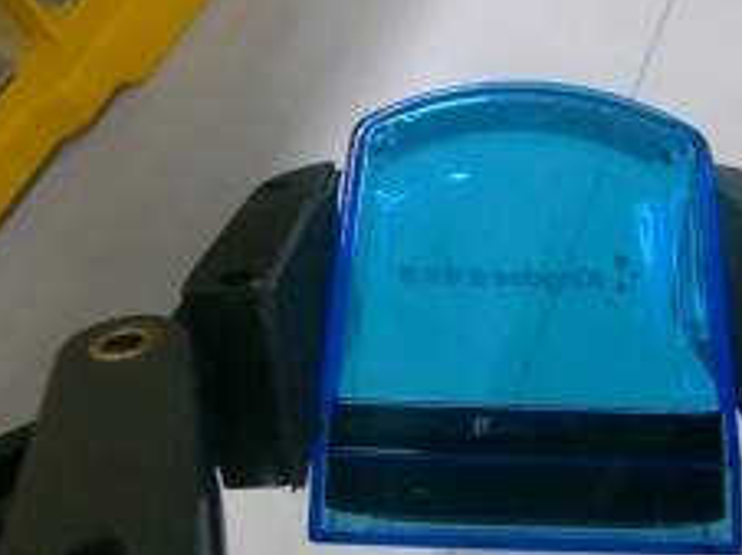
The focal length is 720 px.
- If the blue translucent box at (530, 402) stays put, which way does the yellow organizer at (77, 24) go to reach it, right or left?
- Right
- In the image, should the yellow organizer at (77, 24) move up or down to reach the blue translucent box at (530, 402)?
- Down
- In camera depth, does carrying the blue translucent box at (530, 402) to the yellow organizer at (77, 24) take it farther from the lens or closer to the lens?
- Farther
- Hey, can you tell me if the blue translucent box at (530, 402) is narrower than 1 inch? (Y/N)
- N
